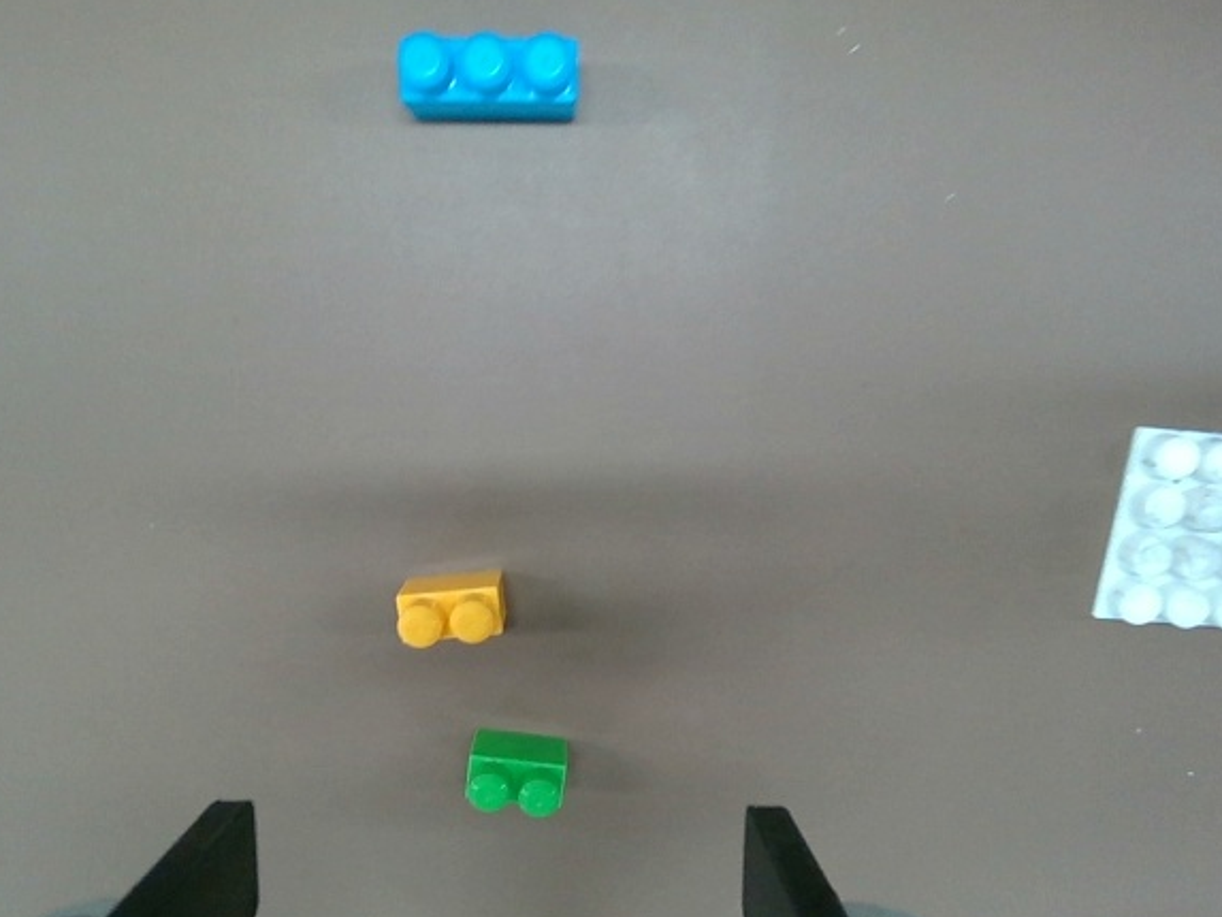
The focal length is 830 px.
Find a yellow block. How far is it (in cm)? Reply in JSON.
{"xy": [461, 606], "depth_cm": 49.3}
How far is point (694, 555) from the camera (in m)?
0.533
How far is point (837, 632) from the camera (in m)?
0.546
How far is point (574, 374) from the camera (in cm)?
50.6
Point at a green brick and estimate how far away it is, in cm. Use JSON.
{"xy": [519, 768], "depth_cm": 52.4}
